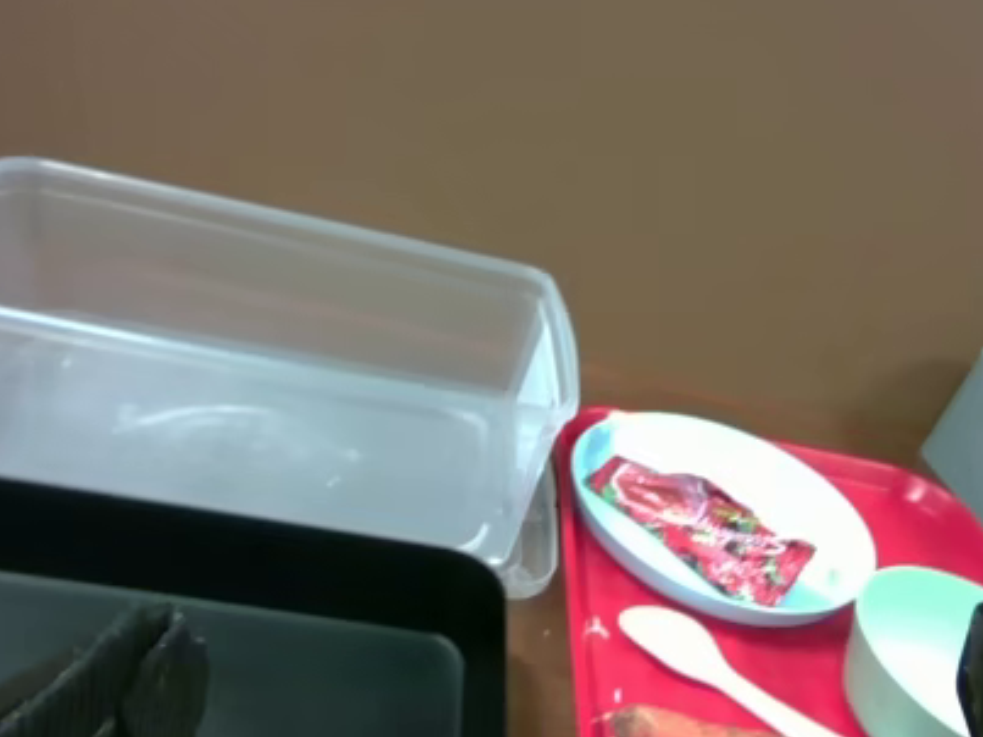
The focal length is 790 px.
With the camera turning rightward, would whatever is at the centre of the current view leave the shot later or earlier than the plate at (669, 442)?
earlier

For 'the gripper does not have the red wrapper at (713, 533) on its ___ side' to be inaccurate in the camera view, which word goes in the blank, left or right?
right

